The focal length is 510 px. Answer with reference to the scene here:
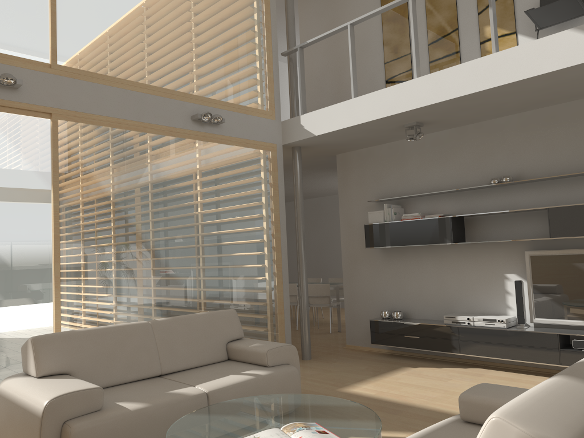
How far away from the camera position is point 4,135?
4166mm

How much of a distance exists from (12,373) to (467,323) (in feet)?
14.3

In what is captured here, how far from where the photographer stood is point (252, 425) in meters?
2.85

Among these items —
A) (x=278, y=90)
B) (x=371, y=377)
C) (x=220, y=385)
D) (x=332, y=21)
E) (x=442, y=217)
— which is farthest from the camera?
(x=332, y=21)

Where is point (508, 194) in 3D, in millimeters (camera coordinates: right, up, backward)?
(2326, 260, -5435)

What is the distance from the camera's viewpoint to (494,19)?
178 inches

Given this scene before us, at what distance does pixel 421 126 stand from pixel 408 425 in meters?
3.32

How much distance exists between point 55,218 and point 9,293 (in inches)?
28.1

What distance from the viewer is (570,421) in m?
1.46

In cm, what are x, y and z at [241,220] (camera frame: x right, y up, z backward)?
(-58, -2, -581)

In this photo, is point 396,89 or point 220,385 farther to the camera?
point 396,89

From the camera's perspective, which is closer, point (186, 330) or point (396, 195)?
point (186, 330)

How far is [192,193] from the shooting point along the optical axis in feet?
17.6

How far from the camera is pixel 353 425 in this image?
2773 mm

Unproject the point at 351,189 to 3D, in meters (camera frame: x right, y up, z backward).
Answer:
(0.82, 0.41, -6.97)

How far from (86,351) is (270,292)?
106 inches

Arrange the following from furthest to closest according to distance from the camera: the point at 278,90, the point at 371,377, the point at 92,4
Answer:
the point at 278,90 → the point at 371,377 → the point at 92,4

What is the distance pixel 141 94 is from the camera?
5043 mm

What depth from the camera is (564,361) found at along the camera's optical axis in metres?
4.74

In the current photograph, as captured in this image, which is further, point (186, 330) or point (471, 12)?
point (471, 12)

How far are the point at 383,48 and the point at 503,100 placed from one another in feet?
7.33

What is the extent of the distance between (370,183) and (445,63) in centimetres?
174

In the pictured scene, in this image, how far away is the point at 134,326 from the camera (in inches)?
155
